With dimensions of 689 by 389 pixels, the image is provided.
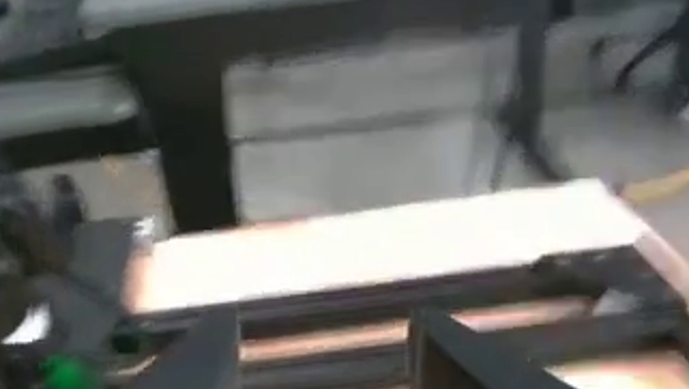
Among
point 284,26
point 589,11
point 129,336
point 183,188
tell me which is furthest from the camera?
point 589,11

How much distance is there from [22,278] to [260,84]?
2964mm

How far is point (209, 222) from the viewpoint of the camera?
2.301 feet

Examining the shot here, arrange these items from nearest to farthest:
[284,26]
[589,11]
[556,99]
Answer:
[284,26] < [556,99] < [589,11]

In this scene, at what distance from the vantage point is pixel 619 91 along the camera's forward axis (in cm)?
280.8

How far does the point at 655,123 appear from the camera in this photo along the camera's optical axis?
2.536 m

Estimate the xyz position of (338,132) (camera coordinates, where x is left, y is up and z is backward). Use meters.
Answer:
(0.032, 0.236, -2.699)

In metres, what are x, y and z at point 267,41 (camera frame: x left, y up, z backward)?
(0.069, 0.134, -0.615)

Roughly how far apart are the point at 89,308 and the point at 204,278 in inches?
3.49

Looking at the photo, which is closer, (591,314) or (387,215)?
(591,314)

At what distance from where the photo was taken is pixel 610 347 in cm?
38.4

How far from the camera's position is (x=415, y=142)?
255.0cm

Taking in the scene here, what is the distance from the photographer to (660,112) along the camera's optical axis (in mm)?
2625

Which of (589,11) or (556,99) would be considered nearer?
(556,99)

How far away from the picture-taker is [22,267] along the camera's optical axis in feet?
1.073

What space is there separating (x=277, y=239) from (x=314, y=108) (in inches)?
96.15

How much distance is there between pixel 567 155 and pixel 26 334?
221.6 cm

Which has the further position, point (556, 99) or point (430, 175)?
point (556, 99)

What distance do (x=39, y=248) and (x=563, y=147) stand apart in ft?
7.483

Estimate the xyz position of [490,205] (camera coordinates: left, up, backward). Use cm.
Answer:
(-10.6, -0.8, -53.2)

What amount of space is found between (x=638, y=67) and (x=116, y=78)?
2.636 m

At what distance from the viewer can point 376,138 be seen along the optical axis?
261.4 centimetres

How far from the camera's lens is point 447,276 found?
0.430 meters
